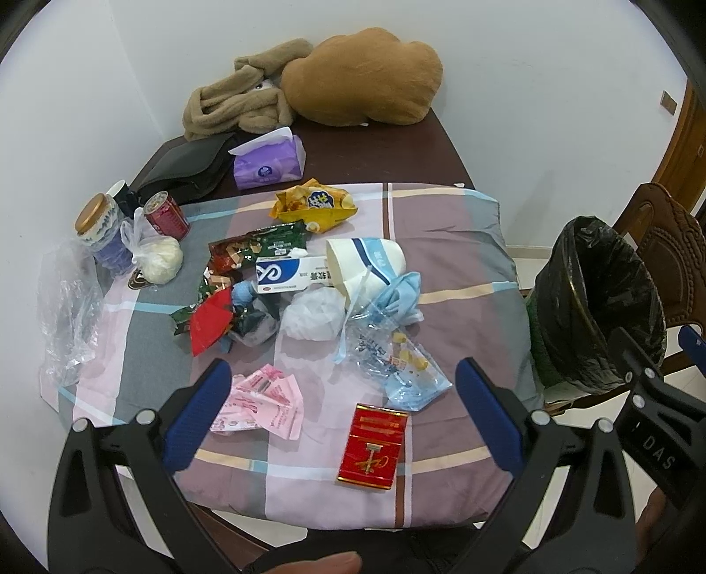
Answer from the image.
camera range to the checked cloth near (441, 247): 37.9 cm
Distance (the spot at (281, 104), the checked cloth near (441, 247)): 56.5 cm
more distant: the spot at (286, 511) or the spot at (298, 211): the spot at (298, 211)
depth at the spot at (410, 258): 37.6 cm
the spot at (360, 75) camera depth: 48.2 cm
